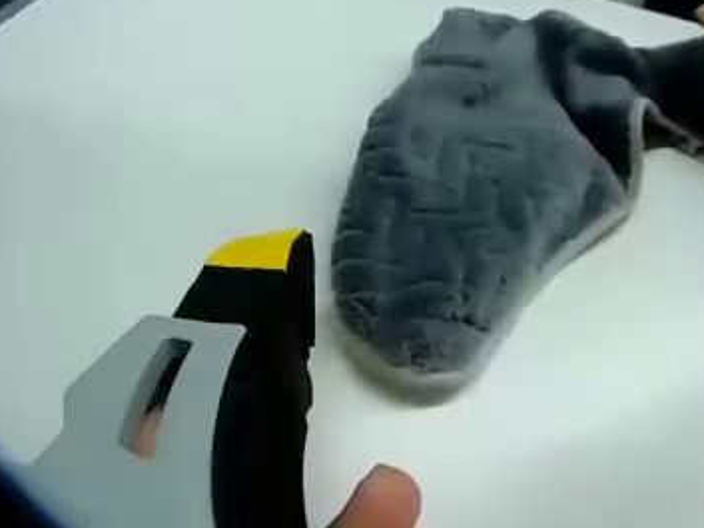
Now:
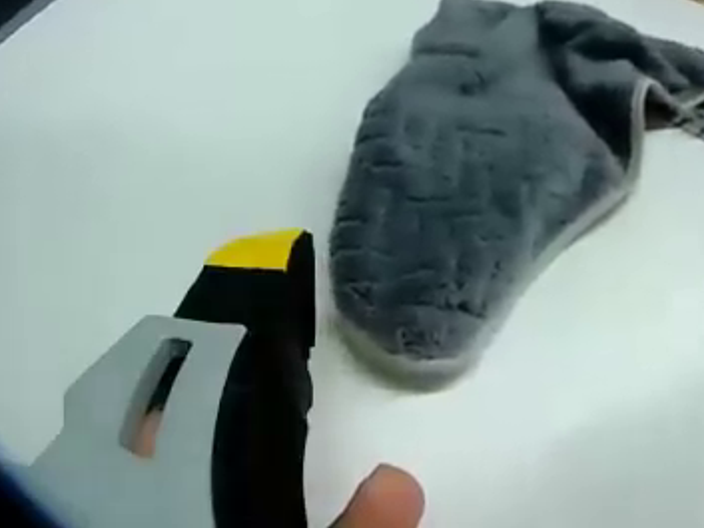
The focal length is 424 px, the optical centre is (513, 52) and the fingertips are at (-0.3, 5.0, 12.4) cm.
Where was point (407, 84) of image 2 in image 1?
[413, 94]
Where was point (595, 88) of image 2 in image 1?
[591, 108]
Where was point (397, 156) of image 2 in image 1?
[403, 166]
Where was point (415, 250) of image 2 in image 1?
[421, 262]
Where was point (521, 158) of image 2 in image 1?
[527, 173]
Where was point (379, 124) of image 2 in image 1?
[385, 133]
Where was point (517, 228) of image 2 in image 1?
[522, 242]
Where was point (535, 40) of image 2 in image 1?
[536, 54]
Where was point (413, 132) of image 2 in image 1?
[420, 143]
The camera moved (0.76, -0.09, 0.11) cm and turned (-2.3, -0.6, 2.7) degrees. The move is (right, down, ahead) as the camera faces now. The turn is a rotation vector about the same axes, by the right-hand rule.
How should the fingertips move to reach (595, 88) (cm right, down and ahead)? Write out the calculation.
Match in image 1: (591, 108)
Lens distortion: small
Without the rotation = (591, 108) rotated by (2.3, 0.6, -2.7) degrees = (597, 87)
Parallax in x = 597 − 595 = 2 px, too small to triangulate
Depth by eye ≈ 29.7 cm
Right of the camera = (x − centre x) × depth / focal length = (595 − 513) × 29.7 / 424 = 5.7 cm
Down from the camera = (y − centre y) × depth / focal length = (88 − 52) × 29.7 / 424 = 2.5 cm
From the fingertips = (right, down, depth) − fingertips = (5.7, 2.5, 29.7) − (-0.3, 5.0, 12.4) = (6.0, -2.5, 17.3) cm
Between the fingers? no
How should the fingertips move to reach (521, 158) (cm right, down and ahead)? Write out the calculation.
Match in image 1: (527, 173)
Lens distortion: small
Without the rotation = (527, 173) rotated by (2.3, 0.6, -2.7) degrees = (537, 154)
Parallax in x = 537 − 521 = 16 px
Pixels from centre = 537 − 513 = 24 px
Depth = (focal length × move right − pixels from centre × move ahead) / parallax = (424 × 0.76 − 24 × 0.11) / 16 = (322.24 − 2.64) / 16 = 319.6 / 16 = 20.0 cm
Right of the camera = (x − centre x) × depth / focal length = (521 − 513) × 20.0 / 424 = 0.4 cm
Down from the camera = (y − centre y) × depth / focal length = (158 − 52) × 20.0 / 424 = 5.0 cm
From the fingertips = (right, down, depth) − fingertips = (0.4, 5.0, 20.0) − (-0.3, 5.0, 12.4) = (0.7, 0.0, 7.6) cm
Between the fingers? no
